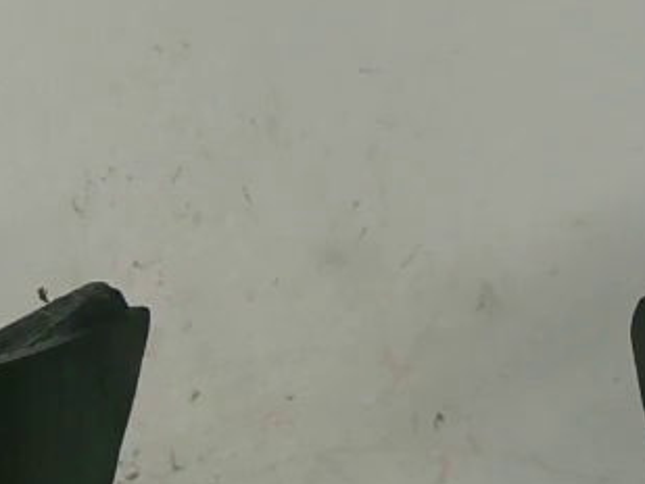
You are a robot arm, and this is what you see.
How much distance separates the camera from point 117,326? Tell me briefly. Somewhere near 14.0 centimetres.
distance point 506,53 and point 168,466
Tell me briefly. Around 24.6 centimetres.
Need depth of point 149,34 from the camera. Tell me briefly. Maybe 49.9 centimetres.
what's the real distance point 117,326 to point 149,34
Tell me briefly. 38.6 centimetres or so.
